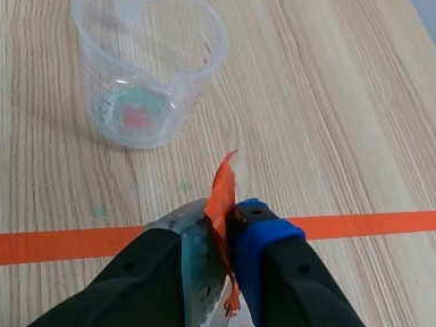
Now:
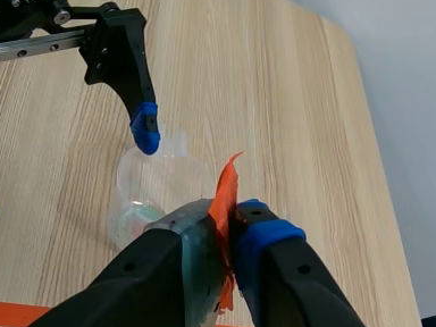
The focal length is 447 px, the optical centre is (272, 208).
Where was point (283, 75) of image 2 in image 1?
out of view
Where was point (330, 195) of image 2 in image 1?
[365, 48]
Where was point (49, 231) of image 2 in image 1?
[7, 133]
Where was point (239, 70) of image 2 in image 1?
out of view
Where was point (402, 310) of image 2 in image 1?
out of view
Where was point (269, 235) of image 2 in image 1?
on the gripper
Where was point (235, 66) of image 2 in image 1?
out of view
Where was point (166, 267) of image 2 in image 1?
on the gripper
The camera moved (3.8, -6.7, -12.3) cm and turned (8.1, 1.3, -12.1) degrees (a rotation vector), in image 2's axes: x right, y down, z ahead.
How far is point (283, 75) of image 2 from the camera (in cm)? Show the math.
In image 1: out of view, so can't triangulate
Depth by eye: about 74.0 cm
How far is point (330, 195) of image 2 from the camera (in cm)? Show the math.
In image 1: (365, 48)
Lens distortion: small
Without the rotation = (365, 48) rotated by (-8.1, -1.3, 12.1) degrees = (375, 137)
Disparity in y = 137 - 195 = -58 px
Pixels from centre = 137 - 208 = -71 px
Depth = (focal length * move down - pixels from centre * move ahead) / disparity = (447 * (-6.7) - (-71) * (-12.3)) / (-58) = (-2994.9 - 873.3) / (-58) = -3868.2 / (-58) = 66.7 cm
